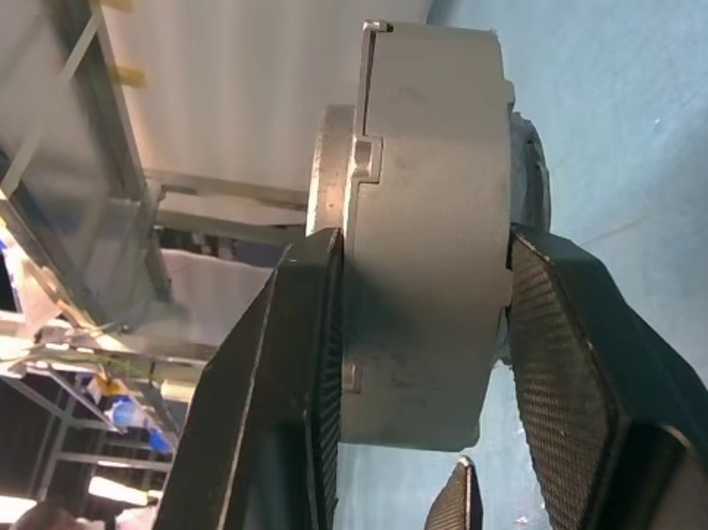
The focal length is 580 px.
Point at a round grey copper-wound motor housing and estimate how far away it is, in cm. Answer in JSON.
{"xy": [410, 172], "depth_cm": 9.1}
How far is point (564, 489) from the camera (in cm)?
6.9
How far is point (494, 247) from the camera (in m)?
0.089
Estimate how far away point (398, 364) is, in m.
0.094
